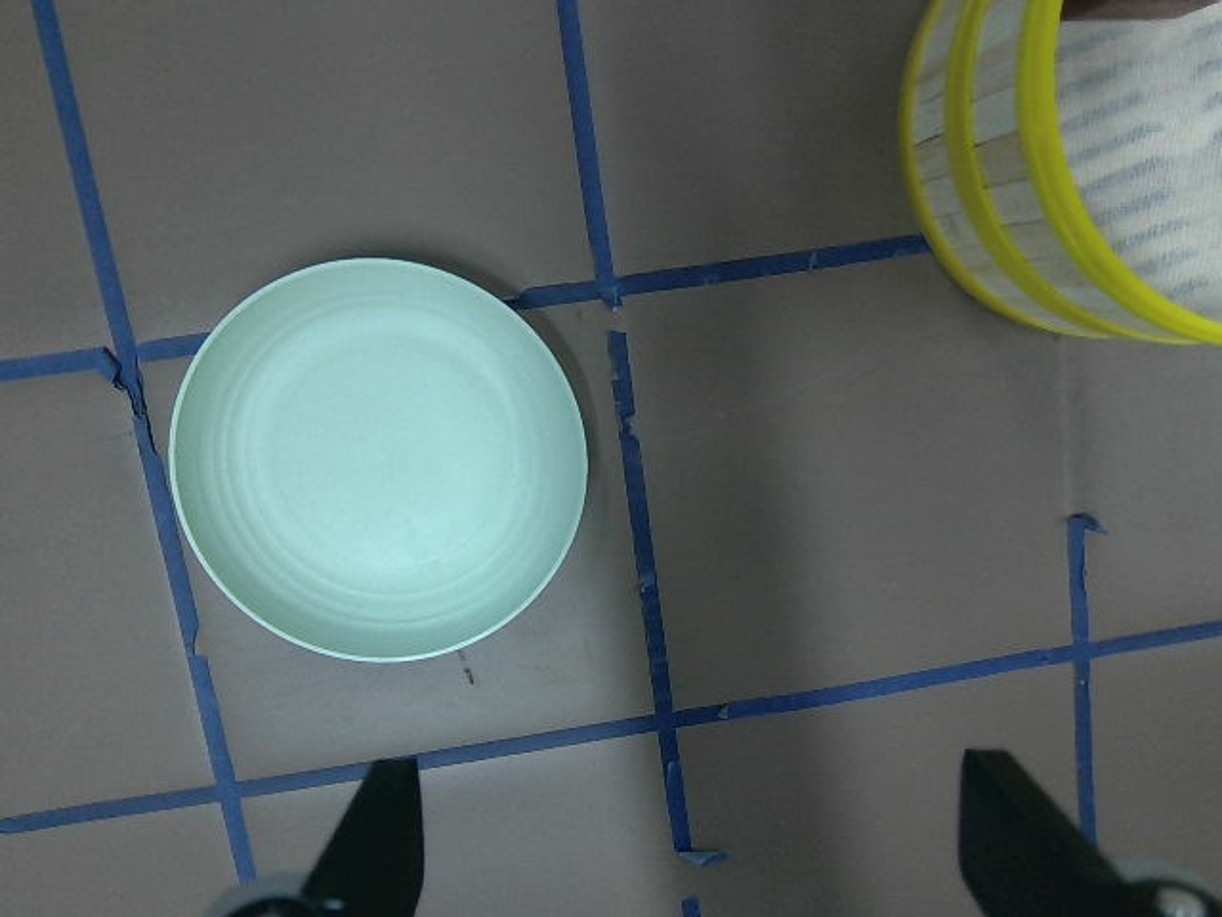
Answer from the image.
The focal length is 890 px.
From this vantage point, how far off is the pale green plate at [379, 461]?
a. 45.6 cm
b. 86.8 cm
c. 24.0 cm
a
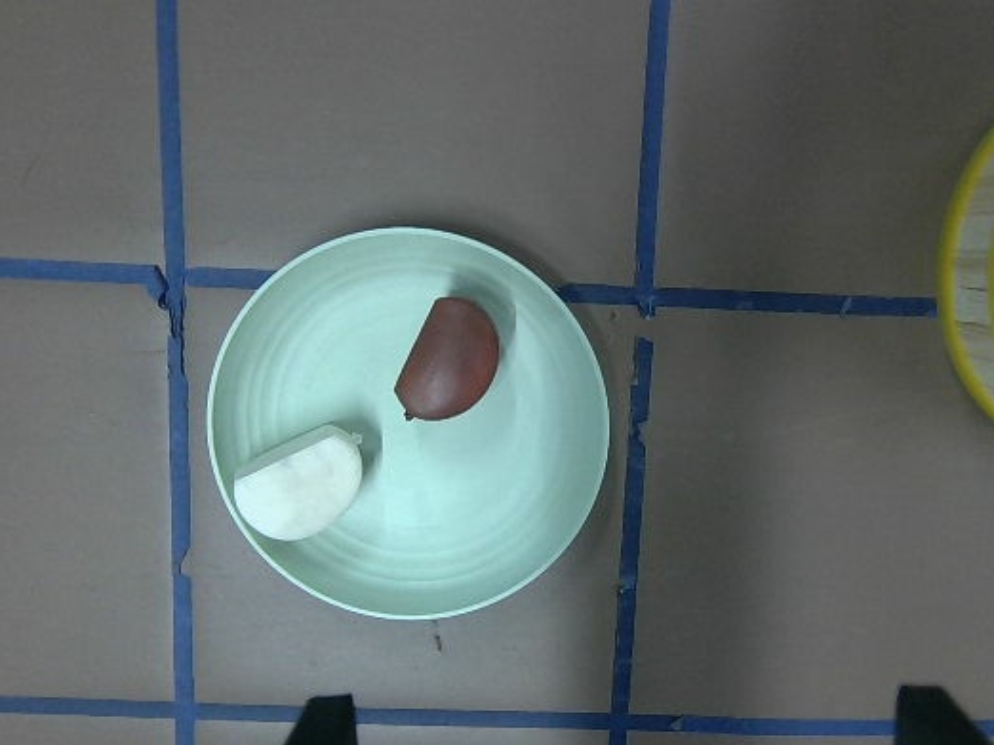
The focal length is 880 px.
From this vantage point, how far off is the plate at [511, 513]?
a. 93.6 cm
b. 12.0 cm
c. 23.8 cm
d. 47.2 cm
d
